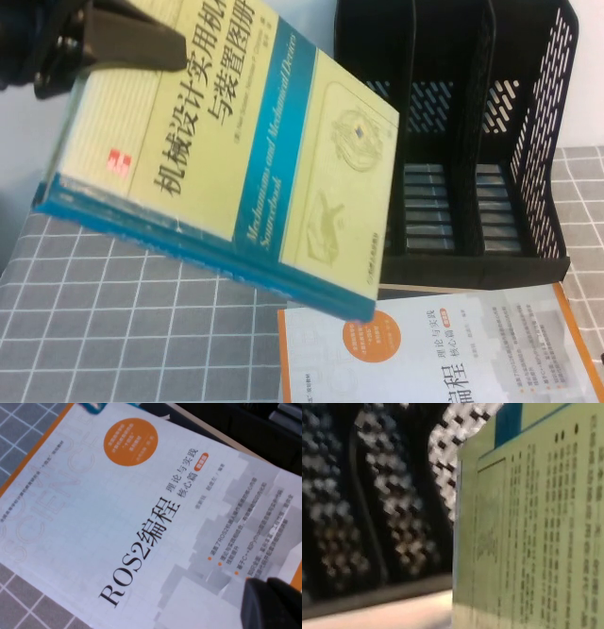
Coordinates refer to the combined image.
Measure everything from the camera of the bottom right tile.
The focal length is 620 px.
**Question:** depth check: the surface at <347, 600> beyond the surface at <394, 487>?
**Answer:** No.

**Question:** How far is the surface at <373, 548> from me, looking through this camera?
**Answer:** ~584 millimetres.

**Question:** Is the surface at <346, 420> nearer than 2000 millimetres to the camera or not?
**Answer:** Yes.

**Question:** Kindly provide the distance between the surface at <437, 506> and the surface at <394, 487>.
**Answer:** ~47 millimetres.

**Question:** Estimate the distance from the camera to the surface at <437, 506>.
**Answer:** ~628 millimetres.

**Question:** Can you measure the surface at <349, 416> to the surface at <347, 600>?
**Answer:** ~214 millimetres.

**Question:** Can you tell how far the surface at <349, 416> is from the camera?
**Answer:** ~613 millimetres.

